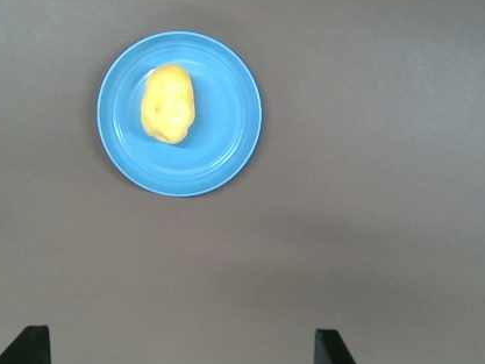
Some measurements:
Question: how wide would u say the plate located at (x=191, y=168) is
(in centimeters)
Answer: 19.7cm.

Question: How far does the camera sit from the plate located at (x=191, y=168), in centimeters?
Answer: 56.6cm.

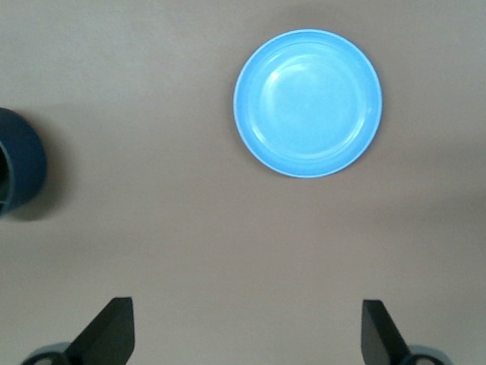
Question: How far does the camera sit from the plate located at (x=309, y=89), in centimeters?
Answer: 52.9cm.

